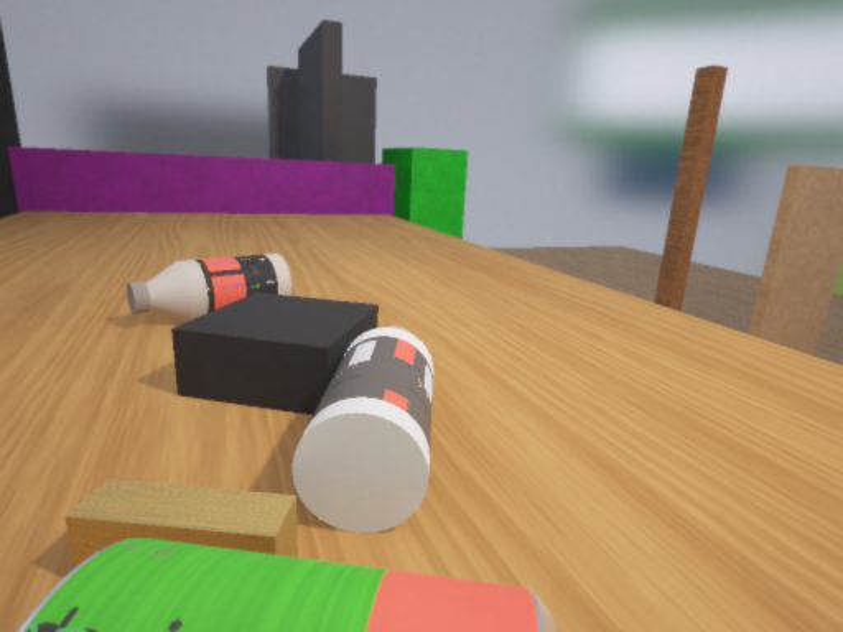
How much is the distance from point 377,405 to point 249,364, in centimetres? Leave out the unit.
15

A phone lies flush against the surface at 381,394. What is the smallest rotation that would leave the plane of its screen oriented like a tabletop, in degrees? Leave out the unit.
12

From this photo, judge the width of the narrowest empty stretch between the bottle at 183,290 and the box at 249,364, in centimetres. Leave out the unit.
7

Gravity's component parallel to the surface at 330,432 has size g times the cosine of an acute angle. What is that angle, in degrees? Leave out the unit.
0

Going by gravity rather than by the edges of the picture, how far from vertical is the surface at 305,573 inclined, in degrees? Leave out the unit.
68

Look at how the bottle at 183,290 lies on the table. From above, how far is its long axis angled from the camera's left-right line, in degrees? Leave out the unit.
41

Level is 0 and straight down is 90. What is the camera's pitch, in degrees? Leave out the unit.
16

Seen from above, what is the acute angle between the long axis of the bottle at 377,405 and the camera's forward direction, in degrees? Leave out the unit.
2

